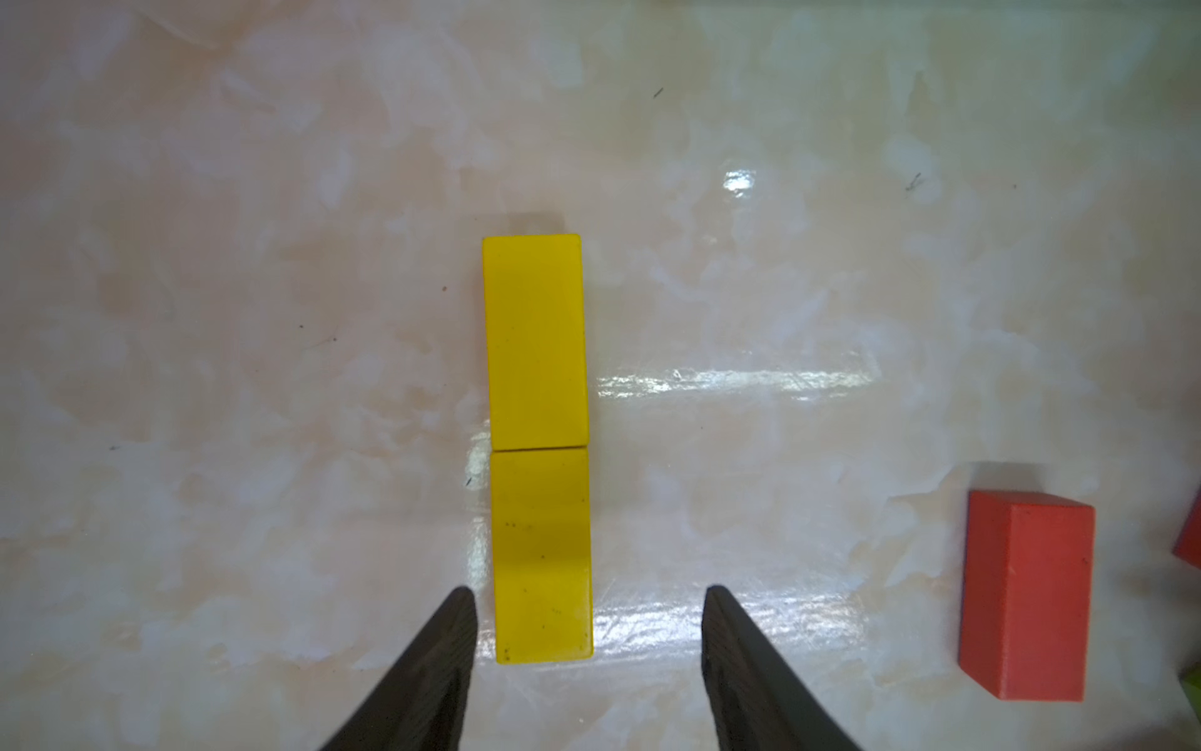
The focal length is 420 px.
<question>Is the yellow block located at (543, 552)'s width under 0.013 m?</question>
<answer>no</answer>
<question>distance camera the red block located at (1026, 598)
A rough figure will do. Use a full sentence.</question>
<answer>From the viewpoint of this photo, the red block located at (1026, 598) is 13 cm away.</answer>
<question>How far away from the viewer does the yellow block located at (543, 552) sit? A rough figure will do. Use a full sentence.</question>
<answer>The yellow block located at (543, 552) has a depth from the camera of 13 cm.</answer>
